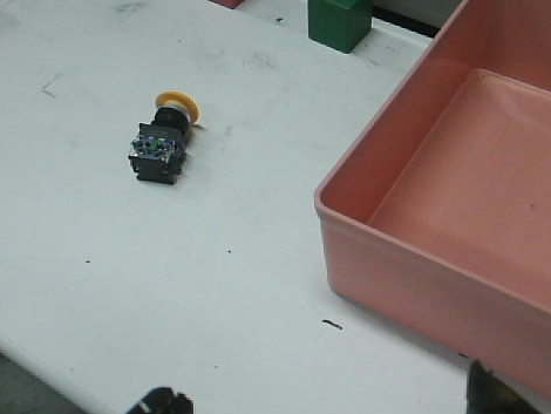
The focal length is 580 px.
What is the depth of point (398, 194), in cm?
47.9
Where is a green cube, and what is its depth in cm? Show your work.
Pixel: (339, 24)
Opposite edges: (308, 26), (371, 26)
Apparent size = 371 - 308 = 63 px
Actual size ≈ 6.3 cm
Distance = focal length * actual size / apparent size = 580 * 6.3 / 63 = 58.0 cm
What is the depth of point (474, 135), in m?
0.519
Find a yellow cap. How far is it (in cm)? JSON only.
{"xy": [165, 99], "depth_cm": 50.1}
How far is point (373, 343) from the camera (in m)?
0.408
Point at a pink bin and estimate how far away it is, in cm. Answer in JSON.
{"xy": [507, 211], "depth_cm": 47.0}
